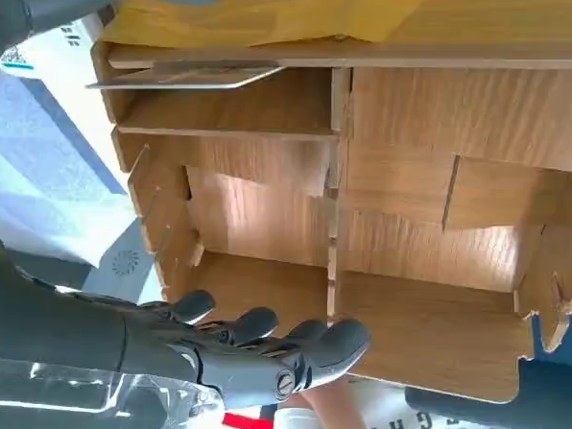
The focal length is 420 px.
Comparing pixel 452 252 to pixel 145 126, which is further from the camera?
pixel 452 252

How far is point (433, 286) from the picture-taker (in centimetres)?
24.4

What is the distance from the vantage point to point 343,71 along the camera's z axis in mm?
150

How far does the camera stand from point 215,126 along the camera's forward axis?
6.74 inches

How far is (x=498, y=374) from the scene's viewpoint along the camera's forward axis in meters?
0.213

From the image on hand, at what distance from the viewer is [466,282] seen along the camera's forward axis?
239mm

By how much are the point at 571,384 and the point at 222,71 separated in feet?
1.375

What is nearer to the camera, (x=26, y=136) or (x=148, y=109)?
(x=148, y=109)

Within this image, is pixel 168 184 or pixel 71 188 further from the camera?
pixel 71 188

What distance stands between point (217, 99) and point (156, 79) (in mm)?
52

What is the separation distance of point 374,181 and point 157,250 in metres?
0.123

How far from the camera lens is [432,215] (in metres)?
0.204

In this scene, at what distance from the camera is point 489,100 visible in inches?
6.28

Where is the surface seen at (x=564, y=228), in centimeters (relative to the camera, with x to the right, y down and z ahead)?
(12.1, 0.6, 18.7)

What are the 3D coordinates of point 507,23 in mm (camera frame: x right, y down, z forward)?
(72, -63, 141)

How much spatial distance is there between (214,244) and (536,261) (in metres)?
0.182

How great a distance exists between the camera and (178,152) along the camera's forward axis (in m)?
0.229
